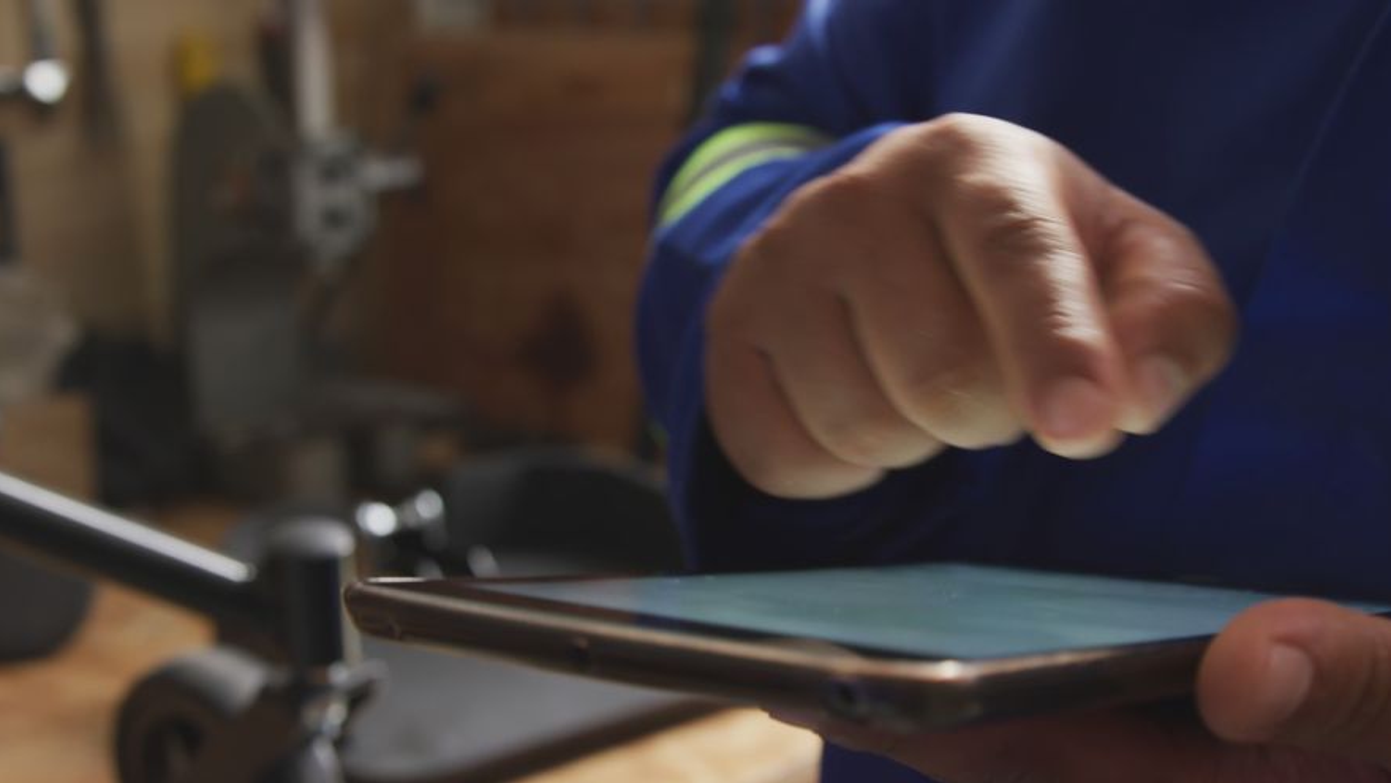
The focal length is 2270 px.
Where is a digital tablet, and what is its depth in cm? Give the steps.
Pixel: (833, 631)
Endpoints: (354, 616), (1388, 606)
Size in pixels = sqrt((1388 - 354)**2 + (616 - 606)**2) = 1034 px
Physical size ~ 22.0 cm
Distance from the camera = focal length * physical size / size in pixels = 2270 * 22.0 / 1034 = 48.3 cm
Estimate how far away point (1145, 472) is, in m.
0.681
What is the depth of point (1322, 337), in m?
0.633
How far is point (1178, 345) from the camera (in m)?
0.533
